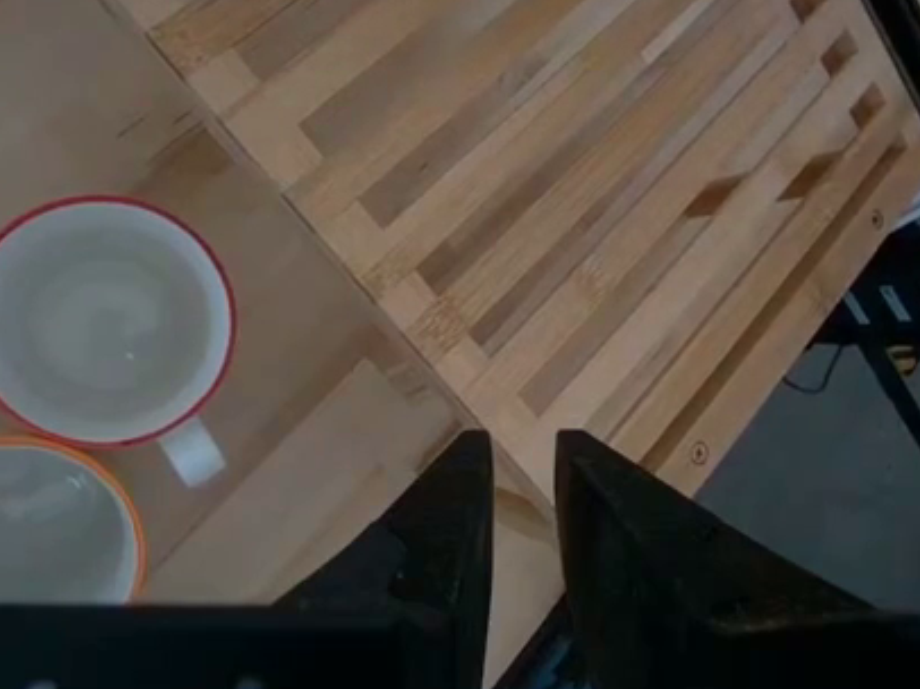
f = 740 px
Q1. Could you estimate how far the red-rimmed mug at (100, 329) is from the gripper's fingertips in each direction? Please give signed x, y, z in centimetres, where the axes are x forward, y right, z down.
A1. (21.6, -17.3, -2.4)

